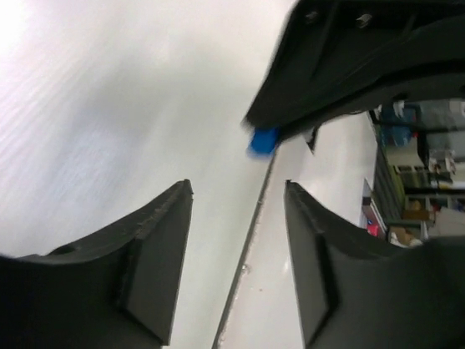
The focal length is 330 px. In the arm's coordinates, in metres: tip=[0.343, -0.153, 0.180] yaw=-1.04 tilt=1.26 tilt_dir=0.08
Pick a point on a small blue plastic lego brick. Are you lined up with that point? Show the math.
Small blue plastic lego brick: at (263, 142)
Where the gripper would land if lowered straight down: (57, 195)
Error right in the picture ~ 0.016 m
Error up in the picture ~ 0.024 m
Picture right, in the arm's axes = (cos(yaw), sin(yaw)) = (cos(-1.04), sin(-1.04)) = (0.506, -0.862)
Picture up, in the arm's axes = (-sin(yaw), cos(yaw)) = (0.862, 0.506)
Move = error right * picture right + error up * picture up = 0.016 * (0.506, -0.862) + 0.024 * (0.862, 0.506) = (0.029, -0.002) m
New position = tip + move = (0.343, -0.153) + (0.029, -0.002) = (0.372, -0.155) m
Distance to move = sqrt(0.029**2 + (-0.002)**2) = 0.029 m
Lined up (within 0.02 m)? 0.029 >= 0.02, so no
